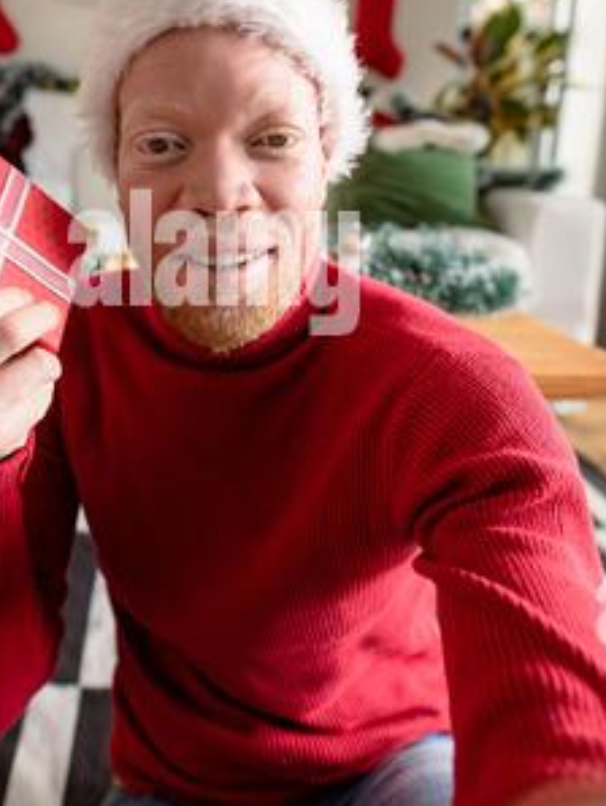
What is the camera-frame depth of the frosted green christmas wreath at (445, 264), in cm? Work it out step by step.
Edges: (363, 265), (527, 275)
Real span parallel to the image plane ≈ 30.3 cm
Span in pixels = √((527 - 363)² + (275 - 265)²) = 164 px
Focal length ≈ 810 px
Depth = focal length · real span / span in pixels = 810 · 30.3 / 164 = 149.7 cm
